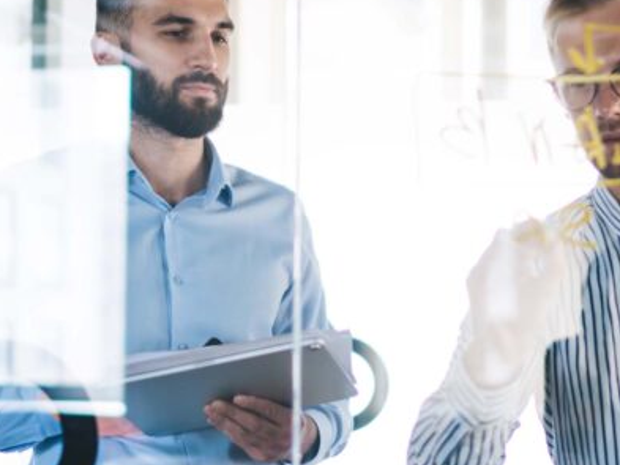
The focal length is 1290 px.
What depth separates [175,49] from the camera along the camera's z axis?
2.14 meters

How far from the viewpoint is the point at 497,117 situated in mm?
1997

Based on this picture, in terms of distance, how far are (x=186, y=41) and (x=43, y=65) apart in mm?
259

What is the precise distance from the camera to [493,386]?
6.57 ft

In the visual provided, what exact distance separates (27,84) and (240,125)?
395mm

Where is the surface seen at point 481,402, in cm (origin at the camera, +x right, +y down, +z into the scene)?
(26, 26, 200)

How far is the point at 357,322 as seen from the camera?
6.66ft

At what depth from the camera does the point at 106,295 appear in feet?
7.02

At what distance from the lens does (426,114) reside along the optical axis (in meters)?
2.01

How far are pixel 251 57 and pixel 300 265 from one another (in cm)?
35

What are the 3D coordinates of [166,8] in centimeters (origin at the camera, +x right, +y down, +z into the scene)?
(-24, -37, 214)

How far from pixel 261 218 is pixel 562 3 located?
574 millimetres

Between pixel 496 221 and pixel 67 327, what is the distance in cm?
73

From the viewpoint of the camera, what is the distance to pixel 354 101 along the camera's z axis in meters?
2.03

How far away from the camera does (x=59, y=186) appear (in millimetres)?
2185

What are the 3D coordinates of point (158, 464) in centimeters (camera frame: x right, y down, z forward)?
(-25, 38, 210)

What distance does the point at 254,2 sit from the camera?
2101mm

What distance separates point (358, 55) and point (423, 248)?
12.6 inches
